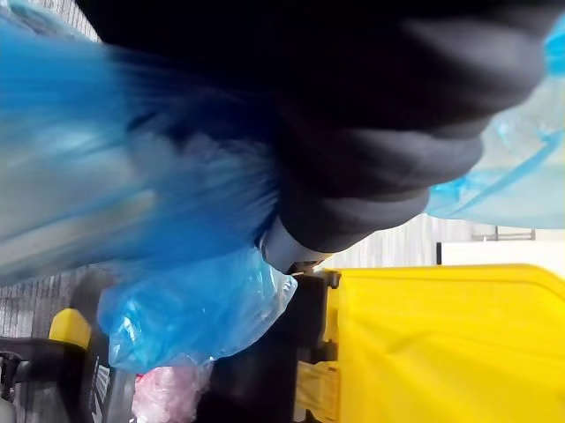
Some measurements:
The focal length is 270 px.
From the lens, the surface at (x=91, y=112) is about 6.1 cm away.
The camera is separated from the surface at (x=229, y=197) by 8.0 cm.
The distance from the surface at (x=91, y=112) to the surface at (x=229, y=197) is 3.8 cm.
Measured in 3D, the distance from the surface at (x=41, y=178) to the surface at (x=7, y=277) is 3.5 cm.
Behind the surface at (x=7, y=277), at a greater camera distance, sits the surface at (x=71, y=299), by 41.1 cm.
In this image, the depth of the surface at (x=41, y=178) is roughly 6.1 cm.
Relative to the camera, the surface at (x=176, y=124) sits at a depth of 6.7 cm.
